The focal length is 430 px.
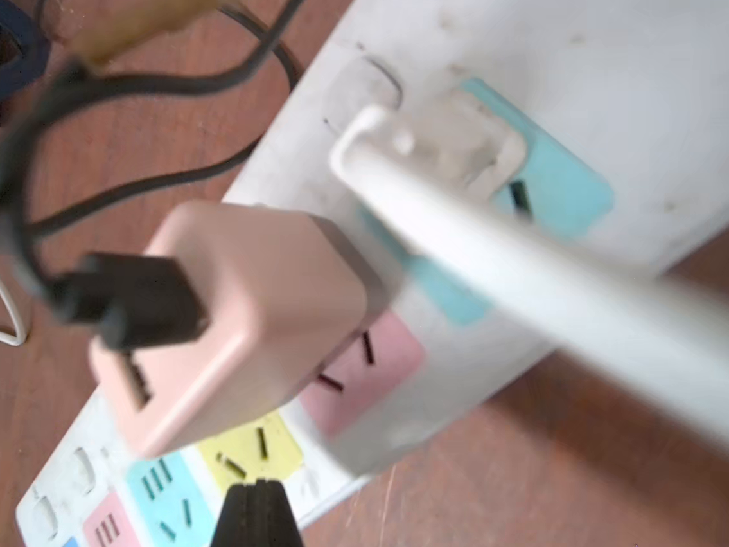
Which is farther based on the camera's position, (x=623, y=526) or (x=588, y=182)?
(x=623, y=526)

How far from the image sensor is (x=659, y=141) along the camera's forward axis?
3.23 inches

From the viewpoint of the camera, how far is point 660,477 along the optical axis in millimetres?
111

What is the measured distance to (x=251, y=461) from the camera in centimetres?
12.1

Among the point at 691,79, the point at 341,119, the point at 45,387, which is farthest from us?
the point at 45,387

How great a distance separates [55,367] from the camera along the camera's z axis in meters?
0.211

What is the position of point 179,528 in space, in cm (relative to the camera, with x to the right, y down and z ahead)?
(-6.2, 8.0, 13.6)

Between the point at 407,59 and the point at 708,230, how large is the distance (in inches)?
2.30

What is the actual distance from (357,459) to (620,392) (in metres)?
0.060

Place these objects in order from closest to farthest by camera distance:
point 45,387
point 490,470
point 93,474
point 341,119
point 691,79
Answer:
point 691,79
point 341,119
point 490,470
point 93,474
point 45,387

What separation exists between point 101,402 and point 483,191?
0.149m

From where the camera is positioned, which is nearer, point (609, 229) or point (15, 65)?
point (609, 229)

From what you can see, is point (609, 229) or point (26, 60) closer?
point (609, 229)

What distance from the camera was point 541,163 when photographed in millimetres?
88

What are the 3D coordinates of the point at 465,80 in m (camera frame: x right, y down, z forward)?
(0.019, -0.036, 0.092)

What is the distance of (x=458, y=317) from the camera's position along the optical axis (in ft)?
0.317

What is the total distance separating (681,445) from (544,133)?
0.069 m

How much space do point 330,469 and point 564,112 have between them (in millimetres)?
88

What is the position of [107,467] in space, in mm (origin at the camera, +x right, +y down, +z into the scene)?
(-99, 71, 151)

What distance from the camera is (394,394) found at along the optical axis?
0.339 ft

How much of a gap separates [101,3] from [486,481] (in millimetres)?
228

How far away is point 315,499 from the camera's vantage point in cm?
11.5

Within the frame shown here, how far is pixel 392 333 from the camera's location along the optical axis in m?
0.102
